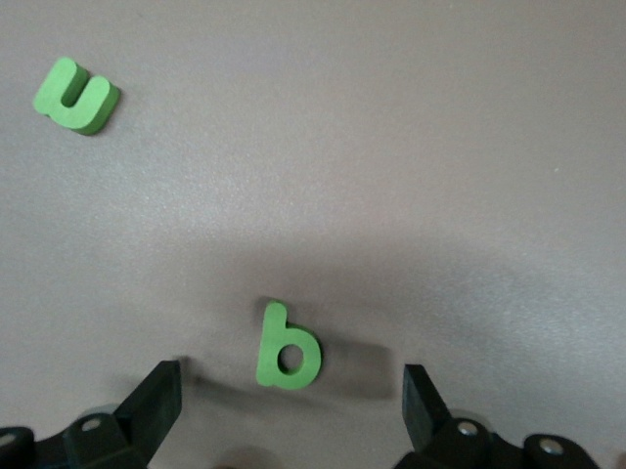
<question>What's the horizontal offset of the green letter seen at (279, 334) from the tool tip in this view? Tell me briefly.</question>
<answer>0.4cm to the left.</answer>
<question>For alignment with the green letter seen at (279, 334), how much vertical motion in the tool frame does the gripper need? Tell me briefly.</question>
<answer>A correction of 2.7cm up.</answer>
